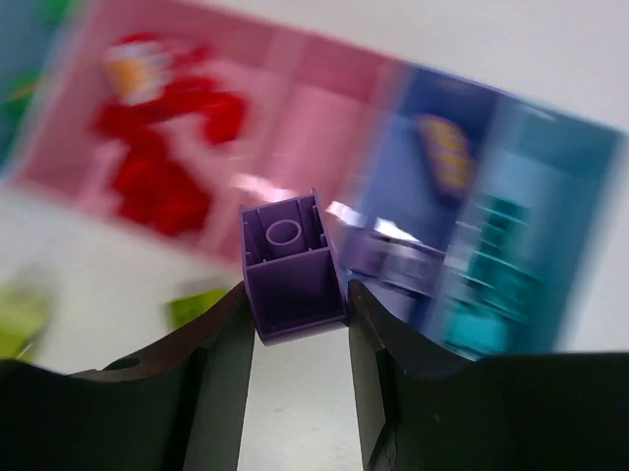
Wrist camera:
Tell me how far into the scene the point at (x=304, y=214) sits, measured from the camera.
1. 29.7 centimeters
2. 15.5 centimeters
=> 2
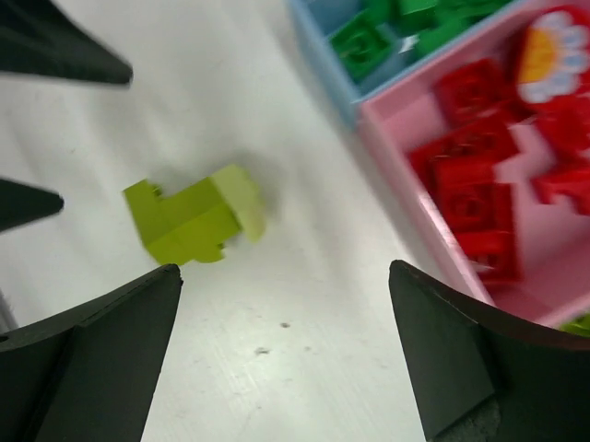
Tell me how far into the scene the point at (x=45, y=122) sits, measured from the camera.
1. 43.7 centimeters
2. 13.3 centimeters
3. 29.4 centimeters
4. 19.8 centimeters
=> 3
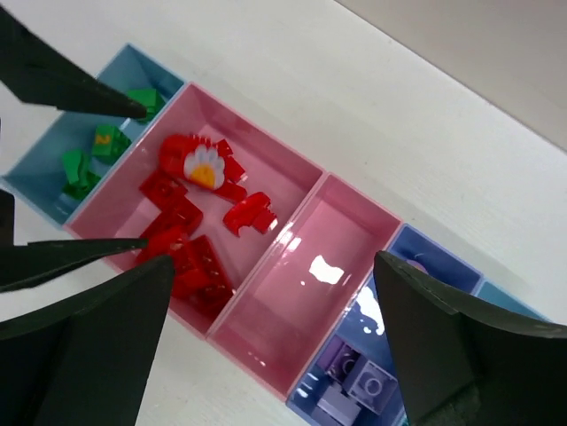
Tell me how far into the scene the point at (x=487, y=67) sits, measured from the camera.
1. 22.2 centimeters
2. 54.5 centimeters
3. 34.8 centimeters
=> 3
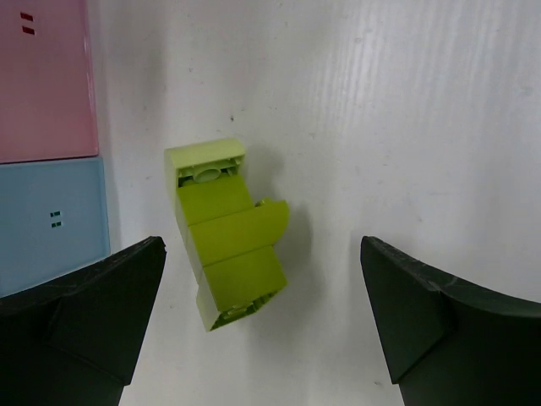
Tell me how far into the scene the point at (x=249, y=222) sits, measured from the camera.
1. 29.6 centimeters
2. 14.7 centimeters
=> 2
